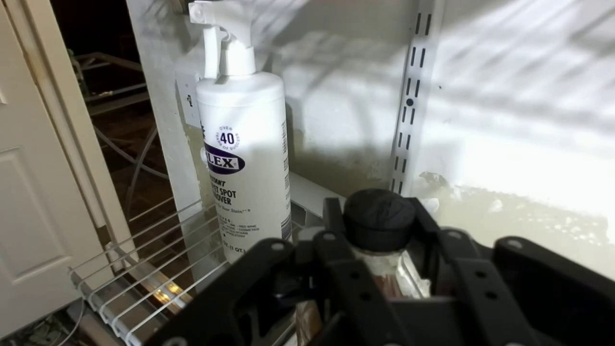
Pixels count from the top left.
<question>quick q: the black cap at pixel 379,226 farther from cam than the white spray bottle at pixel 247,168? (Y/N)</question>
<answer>N</answer>
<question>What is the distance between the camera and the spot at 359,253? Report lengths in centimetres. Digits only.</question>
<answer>15.5</answer>
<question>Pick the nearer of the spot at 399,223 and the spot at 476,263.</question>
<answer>spot at 476,263</answer>
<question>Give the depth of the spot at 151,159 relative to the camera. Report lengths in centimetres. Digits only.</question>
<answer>246.9</answer>
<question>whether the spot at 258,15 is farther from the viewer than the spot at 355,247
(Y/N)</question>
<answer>Y</answer>
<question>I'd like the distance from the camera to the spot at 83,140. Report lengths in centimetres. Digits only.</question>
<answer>143.3</answer>
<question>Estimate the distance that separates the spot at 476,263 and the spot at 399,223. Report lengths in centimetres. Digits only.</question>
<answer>5.0</answer>
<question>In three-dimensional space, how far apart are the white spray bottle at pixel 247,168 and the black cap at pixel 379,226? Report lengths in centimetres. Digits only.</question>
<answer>19.1</answer>
